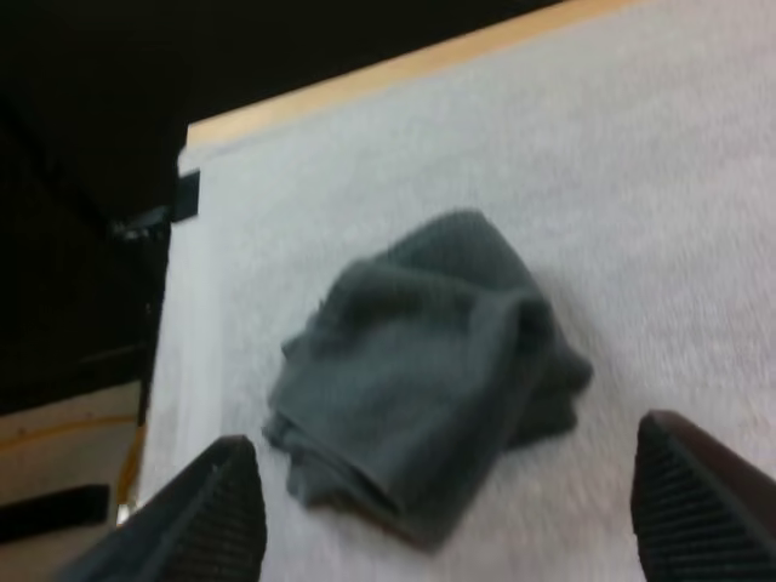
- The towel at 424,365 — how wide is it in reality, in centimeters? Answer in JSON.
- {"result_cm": 18.7}
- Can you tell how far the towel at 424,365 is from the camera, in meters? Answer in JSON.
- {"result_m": 0.397}
